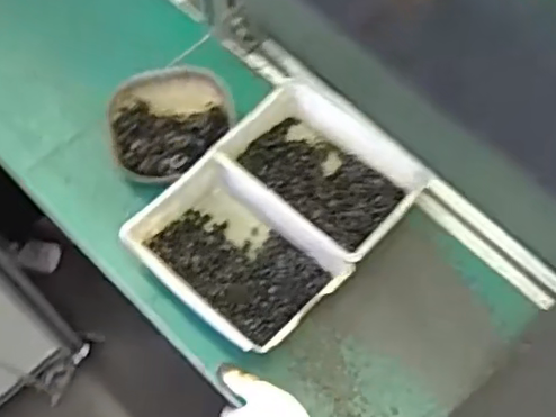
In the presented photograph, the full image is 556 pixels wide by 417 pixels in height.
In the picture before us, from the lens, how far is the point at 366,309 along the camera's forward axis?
0.734 meters

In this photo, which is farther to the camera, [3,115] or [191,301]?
[3,115]

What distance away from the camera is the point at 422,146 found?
32.18 inches

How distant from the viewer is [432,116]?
32.57 inches

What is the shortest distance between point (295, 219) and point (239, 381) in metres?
0.178

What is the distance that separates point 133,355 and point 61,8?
84.0cm

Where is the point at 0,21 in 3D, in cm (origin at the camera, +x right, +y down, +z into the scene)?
(-34.4, -23.0, 90.0)

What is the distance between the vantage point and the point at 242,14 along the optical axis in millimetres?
887

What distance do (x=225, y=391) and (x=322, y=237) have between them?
188 millimetres

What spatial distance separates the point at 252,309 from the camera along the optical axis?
2.392 ft

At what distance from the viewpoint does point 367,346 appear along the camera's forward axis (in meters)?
0.724

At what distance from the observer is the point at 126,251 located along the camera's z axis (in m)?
0.745

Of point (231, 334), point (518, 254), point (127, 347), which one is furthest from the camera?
point (127, 347)

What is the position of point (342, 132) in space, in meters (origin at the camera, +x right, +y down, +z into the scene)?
(0.073, -0.085, 0.794)

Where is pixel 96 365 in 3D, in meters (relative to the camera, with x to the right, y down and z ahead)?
(-0.393, 0.341, 1.499)

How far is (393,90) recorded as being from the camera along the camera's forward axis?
2.844 feet

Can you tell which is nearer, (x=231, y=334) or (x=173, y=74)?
(x=231, y=334)

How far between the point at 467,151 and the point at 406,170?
0.076 m

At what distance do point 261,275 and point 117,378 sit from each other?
88.7cm

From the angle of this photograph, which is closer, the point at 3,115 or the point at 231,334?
the point at 231,334

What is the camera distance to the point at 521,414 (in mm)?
678

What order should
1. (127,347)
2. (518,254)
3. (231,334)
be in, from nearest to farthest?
(231,334)
(518,254)
(127,347)

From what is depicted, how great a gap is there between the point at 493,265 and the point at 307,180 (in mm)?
227
